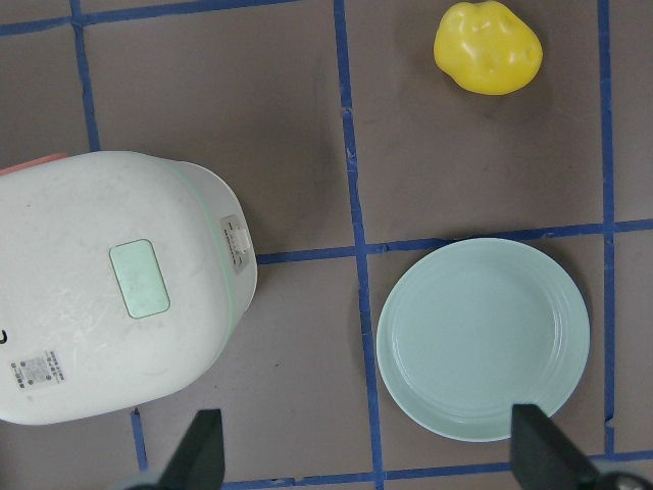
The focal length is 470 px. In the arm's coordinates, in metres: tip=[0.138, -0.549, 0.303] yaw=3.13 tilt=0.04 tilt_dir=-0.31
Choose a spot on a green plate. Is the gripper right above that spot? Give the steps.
Green plate: at (484, 332)
Where the gripper would land: (353, 278)
Error right in the picture ≈ 0.128 m
Error up in the picture ≈ -0.055 m
Picture right, in the arm's axes = (cos(yaw), sin(yaw)) = (cos(3.13), sin(3.13)) = (-1.000, 0.012)
Picture up, in the arm's axes = (-sin(yaw), cos(yaw)) = (-0.012, -1.000)
Move = error right × picture right + error up × picture up = 0.128 × (-1.000, 0.012) + (-0.055) × (-0.012, -1.000) = (-0.127, 0.057) m
Goal = tip + move = (0.138, -0.549) + (-0.127, 0.057) = (0.011, -0.492) m
Length of the move = √((-0.127)² + 0.057²) = 0.139 m
Lined up (within 0.02 m)? 0.139 ≥ 0.02, so no
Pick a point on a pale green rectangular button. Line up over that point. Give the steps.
Pale green rectangular button: at (135, 260)
Where the gripper would land: (353, 278)
Error right in the picture ≈ -0.130 m
Error up in the picture ≈ 0.041 m
Picture right, in the arm's axes = (cos(yaw), sin(yaw)) = (cos(3.13), sin(3.13)) = (-1.000, 0.012)
Picture up, in the arm's axes = (-sin(yaw), cos(yaw)) = (-0.012, -1.000)
Move = error right × picture right + error up × picture up = -0.130 × (-1.000, 0.012) + 0.041 × (-0.012, -1.000) = (0.130, -0.043) m
Goal = tip + move = (0.138, -0.549) + (0.130, -0.043) = (0.268, -0.592) m
Length of the move = √(0.130² + (-0.043)²) = 0.137 m
Lined up before the move (within 0.02 m)? 0.137 ≥ 0.02, so no
